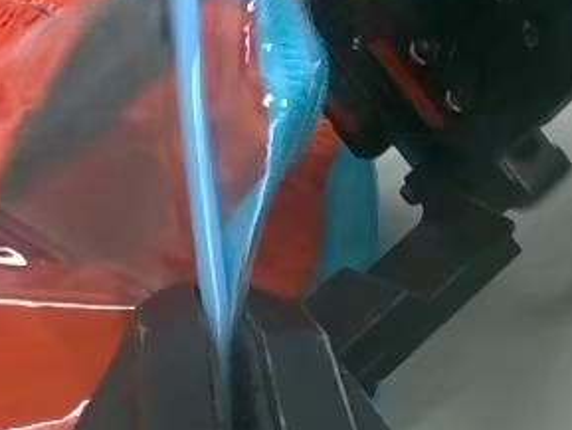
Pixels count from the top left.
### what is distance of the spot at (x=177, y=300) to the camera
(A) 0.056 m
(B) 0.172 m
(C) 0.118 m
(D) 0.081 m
(D)

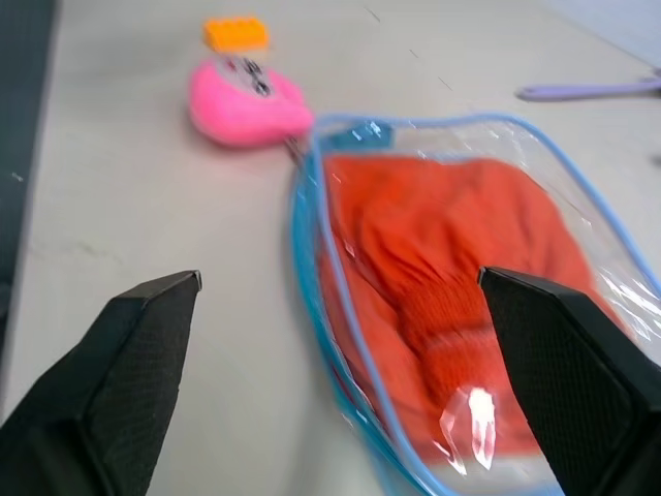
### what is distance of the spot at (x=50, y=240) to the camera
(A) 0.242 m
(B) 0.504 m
(A)

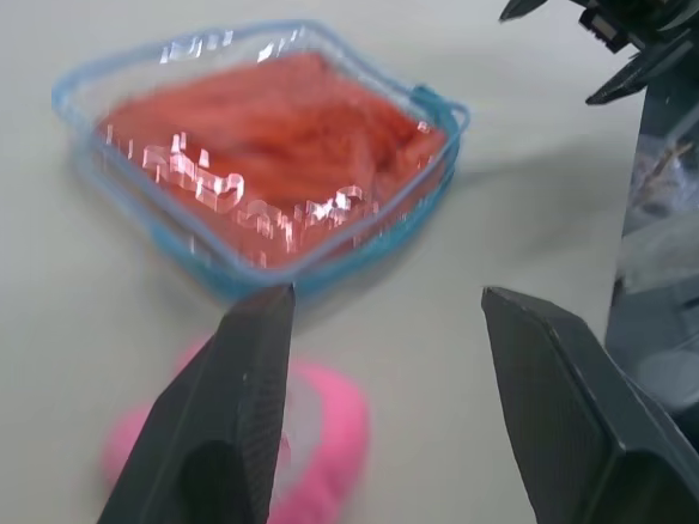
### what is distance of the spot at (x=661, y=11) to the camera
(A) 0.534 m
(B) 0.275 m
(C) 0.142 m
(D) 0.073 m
(B)

